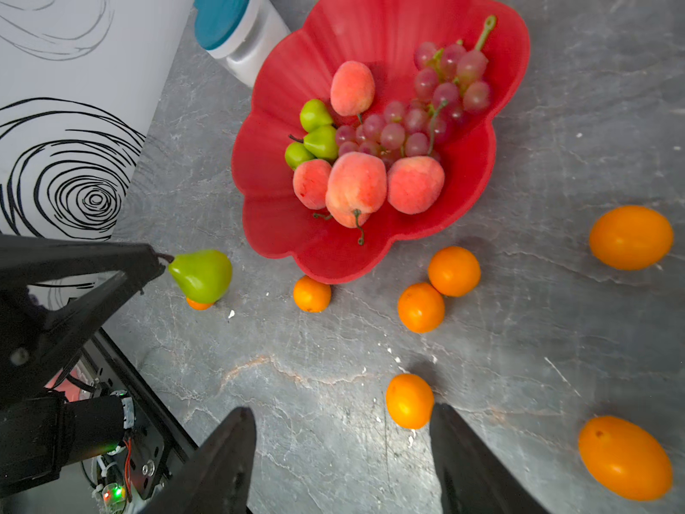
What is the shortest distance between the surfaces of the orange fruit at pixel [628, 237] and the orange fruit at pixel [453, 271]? 57 mm
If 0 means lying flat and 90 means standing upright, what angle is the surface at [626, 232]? 11°
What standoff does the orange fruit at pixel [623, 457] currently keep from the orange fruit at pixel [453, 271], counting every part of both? 82 mm
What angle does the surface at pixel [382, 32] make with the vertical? 44°
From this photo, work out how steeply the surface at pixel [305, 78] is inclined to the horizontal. 47°
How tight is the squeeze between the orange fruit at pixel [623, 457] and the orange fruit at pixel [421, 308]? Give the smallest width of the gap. 84 mm
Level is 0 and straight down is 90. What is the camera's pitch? 58°
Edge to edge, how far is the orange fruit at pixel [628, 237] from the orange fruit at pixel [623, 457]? 71 mm
